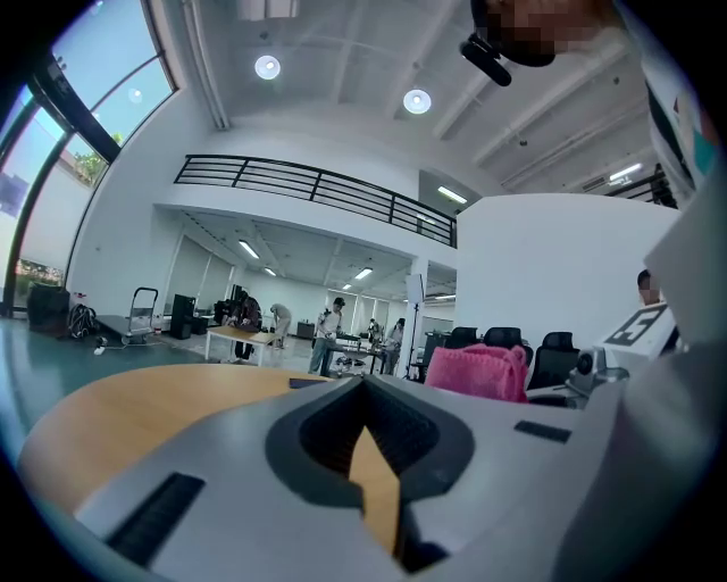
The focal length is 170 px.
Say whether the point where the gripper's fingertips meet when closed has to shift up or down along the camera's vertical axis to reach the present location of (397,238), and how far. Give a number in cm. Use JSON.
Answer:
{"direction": "up", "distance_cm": 111.1}

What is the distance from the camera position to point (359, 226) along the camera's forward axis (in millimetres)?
3009

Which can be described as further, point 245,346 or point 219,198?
point 245,346

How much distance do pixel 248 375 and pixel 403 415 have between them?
804 millimetres

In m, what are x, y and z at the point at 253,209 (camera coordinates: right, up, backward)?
(-1.793, 1.341, -2.376)

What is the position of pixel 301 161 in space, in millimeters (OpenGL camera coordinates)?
(-1243, 2596, -2851)

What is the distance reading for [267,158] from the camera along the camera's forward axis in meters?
2.605

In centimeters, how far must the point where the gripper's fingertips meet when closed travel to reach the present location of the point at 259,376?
76.5

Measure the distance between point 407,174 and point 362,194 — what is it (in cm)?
140.9

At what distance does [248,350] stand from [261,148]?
4237 millimetres

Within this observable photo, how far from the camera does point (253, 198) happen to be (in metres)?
2.374

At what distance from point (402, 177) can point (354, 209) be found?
1.568 meters

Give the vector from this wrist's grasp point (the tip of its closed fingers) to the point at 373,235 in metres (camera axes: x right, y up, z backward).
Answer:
(0.163, 1.091, -2.987)

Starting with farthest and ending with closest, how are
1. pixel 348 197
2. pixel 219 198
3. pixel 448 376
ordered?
pixel 348 197 > pixel 219 198 > pixel 448 376

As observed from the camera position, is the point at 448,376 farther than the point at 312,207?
No

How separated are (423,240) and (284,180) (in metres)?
3.010

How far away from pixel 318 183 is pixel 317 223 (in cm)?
96.5

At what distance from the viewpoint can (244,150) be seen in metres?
2.468

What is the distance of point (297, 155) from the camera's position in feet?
9.301

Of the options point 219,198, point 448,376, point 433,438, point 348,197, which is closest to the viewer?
point 433,438

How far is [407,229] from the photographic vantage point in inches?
138.66

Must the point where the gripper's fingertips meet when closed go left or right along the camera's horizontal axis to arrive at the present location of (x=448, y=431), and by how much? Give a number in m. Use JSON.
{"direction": "right", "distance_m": 0.022}

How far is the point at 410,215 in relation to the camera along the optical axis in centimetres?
354.1

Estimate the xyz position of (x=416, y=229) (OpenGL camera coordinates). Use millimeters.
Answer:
(1176, 1412, -3652)

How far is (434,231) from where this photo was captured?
3765 millimetres

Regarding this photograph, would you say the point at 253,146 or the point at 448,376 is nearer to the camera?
the point at 448,376

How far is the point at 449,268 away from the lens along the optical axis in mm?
3742
